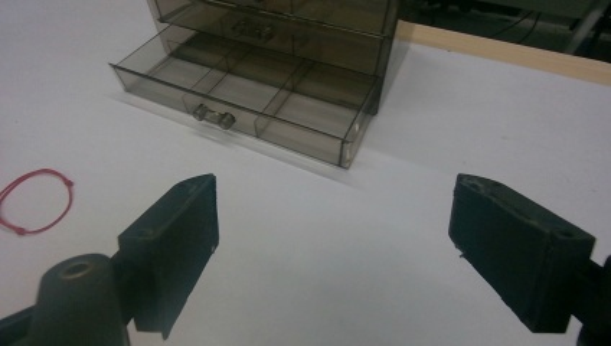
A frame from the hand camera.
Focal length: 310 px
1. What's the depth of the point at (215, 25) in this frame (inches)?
Roughly 11.0 in from the viewpoint.
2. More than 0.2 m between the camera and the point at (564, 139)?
yes
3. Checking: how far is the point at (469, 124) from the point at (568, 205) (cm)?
Roughly 9.4 cm.
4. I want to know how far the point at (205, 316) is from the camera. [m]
The point at (205, 316) sits about 0.171 m away.
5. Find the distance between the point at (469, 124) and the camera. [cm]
I'd say 27.2 cm.
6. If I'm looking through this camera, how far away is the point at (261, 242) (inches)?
The point at (261, 242) sits about 7.9 in away.
